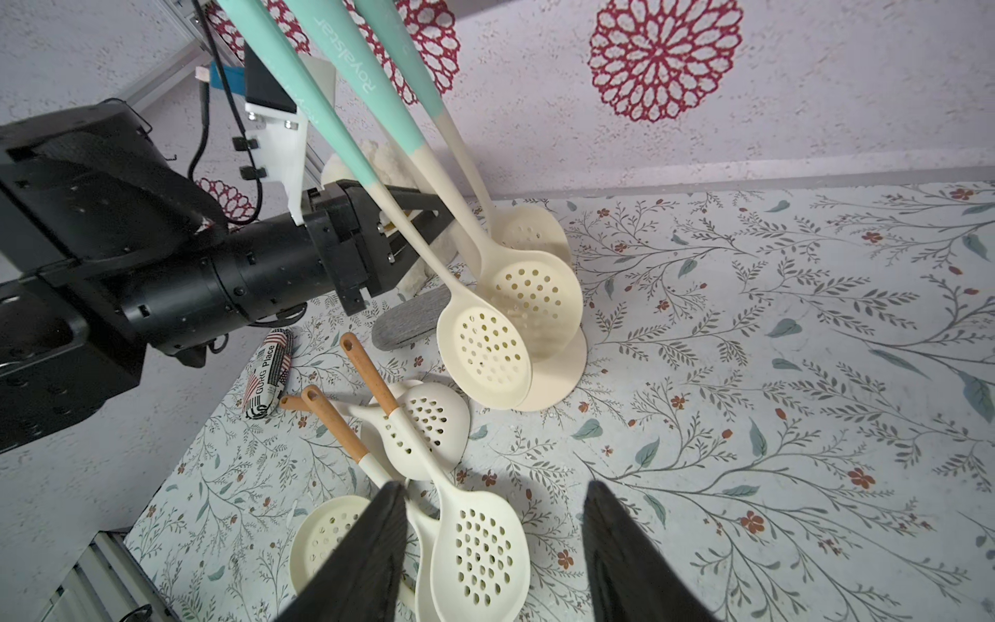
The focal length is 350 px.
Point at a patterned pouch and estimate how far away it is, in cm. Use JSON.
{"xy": [271, 364], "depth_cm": 59.7}
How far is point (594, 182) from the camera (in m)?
0.61
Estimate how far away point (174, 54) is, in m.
0.59
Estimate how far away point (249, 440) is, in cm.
57.1
